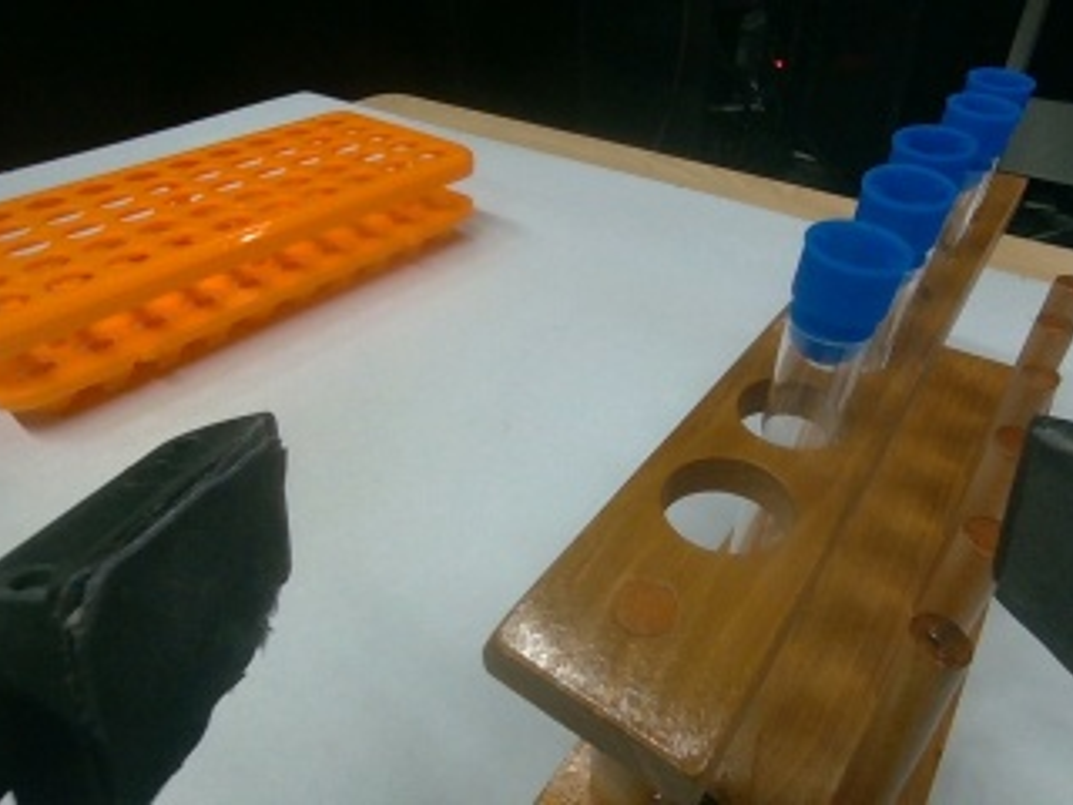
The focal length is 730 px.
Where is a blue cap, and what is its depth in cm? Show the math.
Location: (910, 192)
Edge pixels: (862, 188), (940, 227)
Span in pixels = √((940 − 862)² + (227 − 188)²) = 87 px
Real span ≈ 1.5 cm
Distance from the camera = focal length × real span ÷ span in pixels = 730 × 1.5 ÷ 87 = 12.6 cm
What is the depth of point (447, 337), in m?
0.329
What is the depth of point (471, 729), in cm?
18.1
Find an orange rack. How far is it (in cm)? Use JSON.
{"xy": [85, 280], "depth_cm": 28.1}
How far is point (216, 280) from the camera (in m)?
0.327
